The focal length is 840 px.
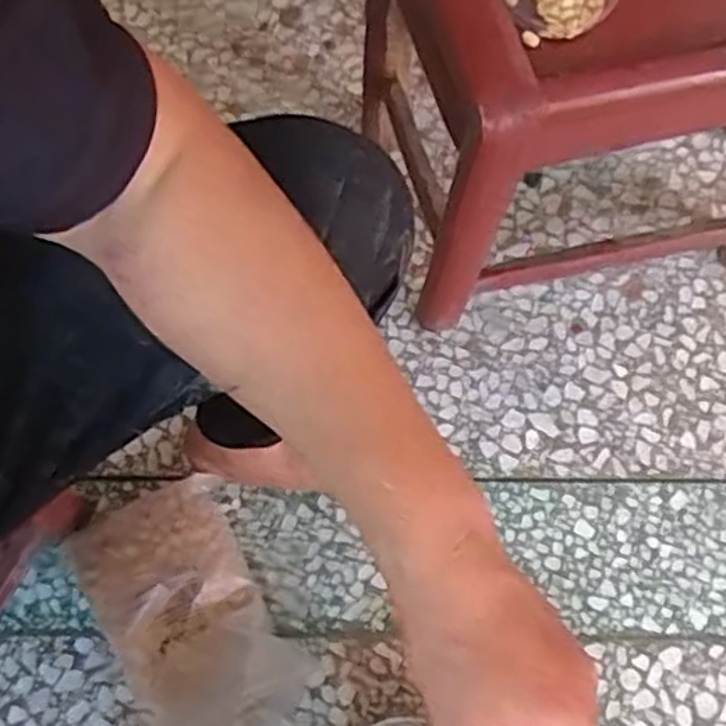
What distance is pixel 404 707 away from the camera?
729mm

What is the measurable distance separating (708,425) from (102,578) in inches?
23.36

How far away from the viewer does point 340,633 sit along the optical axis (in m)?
0.75

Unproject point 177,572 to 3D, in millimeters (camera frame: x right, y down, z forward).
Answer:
(-161, 181, 715)

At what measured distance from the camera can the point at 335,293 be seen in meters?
0.35

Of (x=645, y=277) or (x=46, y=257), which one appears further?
(x=645, y=277)

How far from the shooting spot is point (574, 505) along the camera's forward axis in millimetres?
805

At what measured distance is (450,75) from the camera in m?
0.63

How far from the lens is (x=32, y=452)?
0.45 m

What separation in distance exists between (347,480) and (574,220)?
2.193 feet

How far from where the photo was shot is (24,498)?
1.456ft

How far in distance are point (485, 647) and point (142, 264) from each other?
20.5 centimetres

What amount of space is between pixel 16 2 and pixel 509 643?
284mm

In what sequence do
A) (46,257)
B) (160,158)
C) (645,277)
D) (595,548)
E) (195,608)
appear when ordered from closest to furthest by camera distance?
(160,158), (46,257), (195,608), (595,548), (645,277)

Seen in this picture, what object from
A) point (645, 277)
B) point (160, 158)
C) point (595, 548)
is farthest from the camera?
point (645, 277)

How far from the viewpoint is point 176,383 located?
45.1 centimetres

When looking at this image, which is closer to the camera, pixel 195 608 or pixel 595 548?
pixel 195 608

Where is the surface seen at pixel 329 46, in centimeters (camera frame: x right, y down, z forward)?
(-4.1, -37.4, 102.1)

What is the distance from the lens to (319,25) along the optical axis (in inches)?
40.50

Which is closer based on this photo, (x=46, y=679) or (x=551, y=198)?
(x=46, y=679)

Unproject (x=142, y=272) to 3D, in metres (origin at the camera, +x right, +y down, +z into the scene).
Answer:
(-0.091, -0.037, 0.348)

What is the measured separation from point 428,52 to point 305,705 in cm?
55.4

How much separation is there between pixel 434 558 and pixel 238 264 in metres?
0.14
